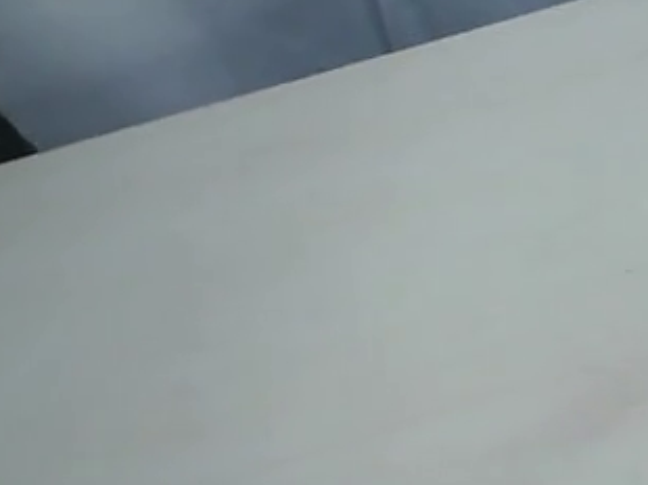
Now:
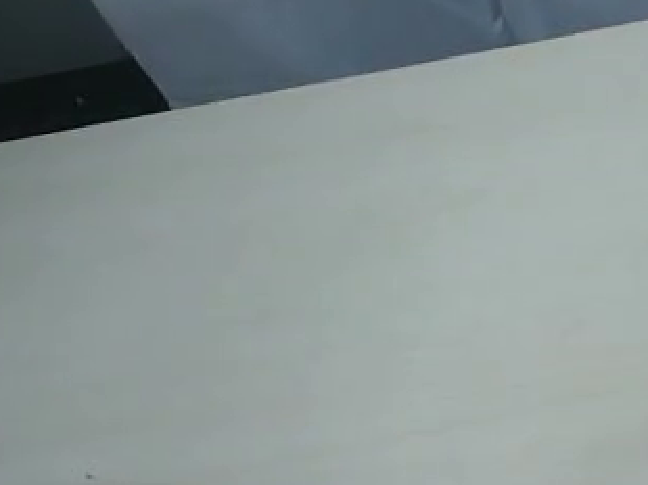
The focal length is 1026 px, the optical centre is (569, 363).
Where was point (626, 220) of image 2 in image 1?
[519, 218]
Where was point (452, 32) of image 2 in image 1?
[339, 42]
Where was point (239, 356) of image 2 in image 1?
[139, 393]
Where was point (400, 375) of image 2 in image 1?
[303, 396]
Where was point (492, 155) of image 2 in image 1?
[382, 164]
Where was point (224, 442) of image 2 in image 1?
[129, 482]
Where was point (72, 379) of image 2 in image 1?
out of view
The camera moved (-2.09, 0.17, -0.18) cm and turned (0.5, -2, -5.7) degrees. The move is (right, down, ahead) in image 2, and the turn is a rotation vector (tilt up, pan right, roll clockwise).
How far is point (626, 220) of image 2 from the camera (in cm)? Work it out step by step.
In image 1: (519, 218)
Lens distortion: small
Without the rotation = (519, 218) rotated by (-0.5, 2, 5.7) degrees = (569, 225)
Parallax in x = 569 - 626 = -57 px
Pixels from centre = 569 - 569 = 0 px
Depth = (focal length · move right - pixels from centre · move ahead) / parallax = (1026 · (-2.09) - 0 · (-0.18)) / (-57) = (-2144.34 - 0) / (-57) = -2144.34 / (-57) = 37.6 cm
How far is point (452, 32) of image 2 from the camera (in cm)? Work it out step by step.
In image 1: (339, 42)
Lens distortion: small
Without the rotation = (339, 42) rotated by (-0.5, 2, 5.7) degrees = (409, 35)
Parallax in x = 409 - 452 = -43 px
Pixels from centre = 409 - 569 = -160 px
Depth = (focal length · move right - pixels from centre · move ahead) / parallax = (1026 · (-2.09) - (-160) · (-0.18)) / (-43) = (-2144.34 - 28.8) / (-43) = -2173.14 / (-43) = 50.5 cm
